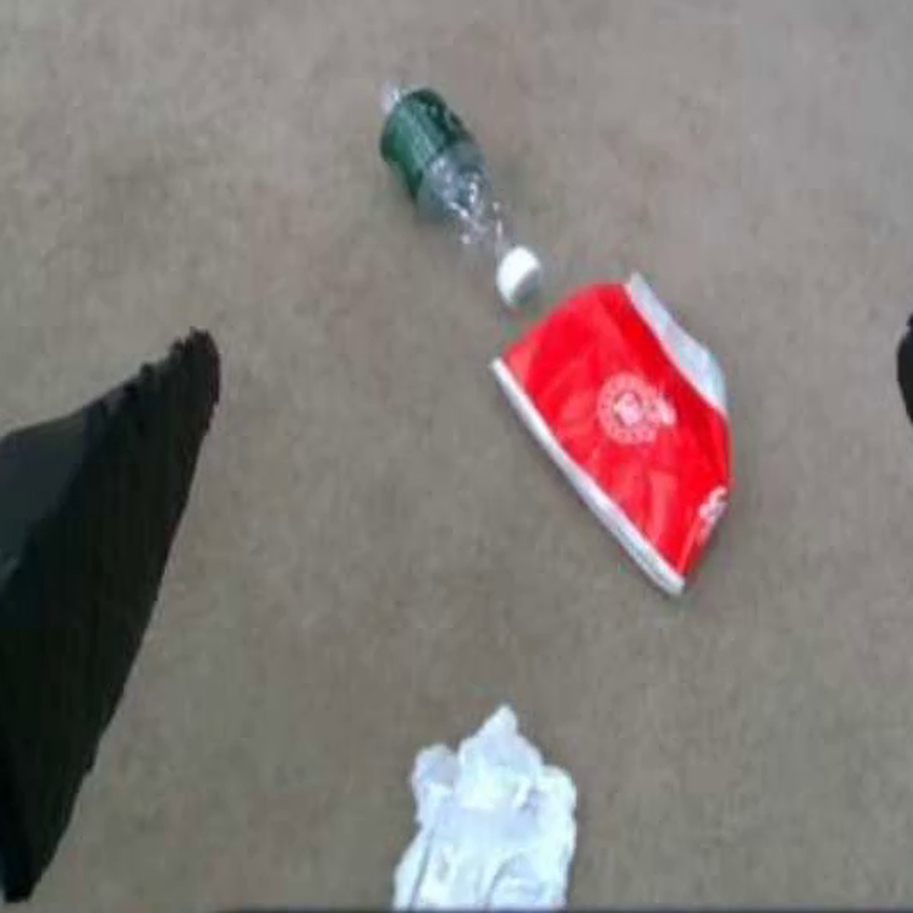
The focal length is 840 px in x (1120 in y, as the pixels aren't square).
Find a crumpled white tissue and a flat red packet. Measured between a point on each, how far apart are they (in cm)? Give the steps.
Crumpled white tissue: at (488, 817), depth ≈ 40.7 cm
Flat red packet: at (622, 429), depth ≈ 52.7 cm
Difference across the image ≈ 15.9 cm
Depth difference = 52.7 − 40.7 = 12.0 cm
Total distance = √(difference across the image² + depth difference²) = √(15.9² + 12.0²) = 19.9 cm
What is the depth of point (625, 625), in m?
0.490
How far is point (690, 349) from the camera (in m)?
0.515
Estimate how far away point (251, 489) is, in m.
0.516
